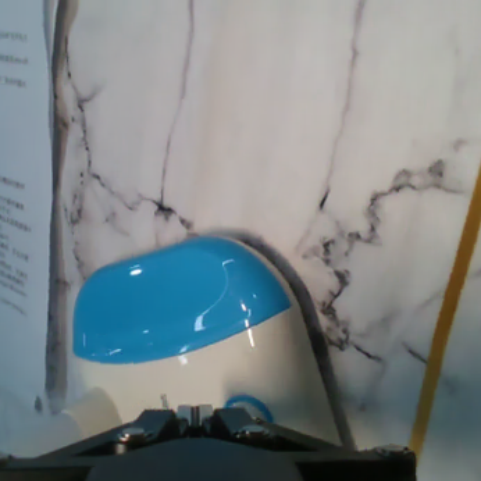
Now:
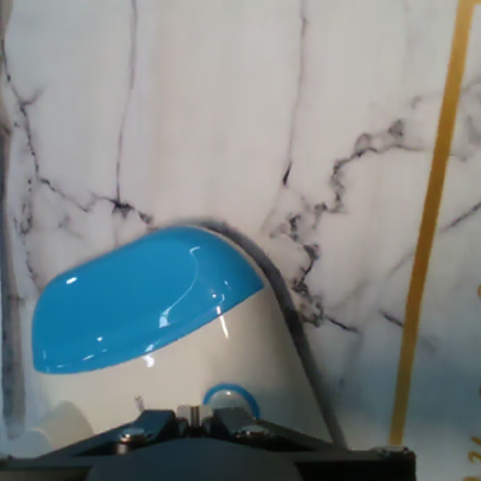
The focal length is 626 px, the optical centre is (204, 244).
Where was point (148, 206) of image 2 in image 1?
[189, 212]
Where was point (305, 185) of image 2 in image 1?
[341, 212]
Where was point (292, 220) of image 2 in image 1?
[326, 244]
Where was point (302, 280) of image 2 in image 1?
[330, 303]
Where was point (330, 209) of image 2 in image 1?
[363, 238]
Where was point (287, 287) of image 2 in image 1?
[315, 308]
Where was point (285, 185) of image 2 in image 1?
[321, 210]
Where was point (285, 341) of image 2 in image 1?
[309, 361]
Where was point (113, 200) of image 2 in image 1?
[156, 203]
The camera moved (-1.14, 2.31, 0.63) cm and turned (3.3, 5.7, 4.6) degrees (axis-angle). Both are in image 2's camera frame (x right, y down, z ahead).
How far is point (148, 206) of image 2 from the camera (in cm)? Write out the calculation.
Match in image 1: (189, 212)
Lens distortion: small
Corrected for the turn = (189, 212) rotated by (-3.3, -5.7, -4.6) degrees = (125, 252)
Parallax in y = 252 − 206 = 46 px
Pixels from centre = 252 − 244 = 8 px
Depth = (focal length × move down − pixels from centre × move ahead) ÷ parallax = (626 × 2.31 − 8 × 0.63) ÷ 46 = (1446.06 − 5.04) ÷ 46 = 1441.02 ÷ 46 = 31.3 cm
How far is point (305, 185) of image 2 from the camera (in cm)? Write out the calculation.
Match in image 1: (341, 212)
Lens distortion: small
Corrected for the turn = (341, 212) rotated by (-3.3, -5.7, -4.6) degrees = (275, 240)
Parallax in y = 240 − 185 = 55 px
Pixels from centre = 240 − 244 = -4 px
Depth = (focal length × move down − pixels from centre × move ahead) ÷ parallax = (626 × 2.31 − (-4) × 0.63) ÷ 55 = (1446.06 − (-2.52)) ÷ 55 = 1448.58 ÷ 55 = 26.3 cm
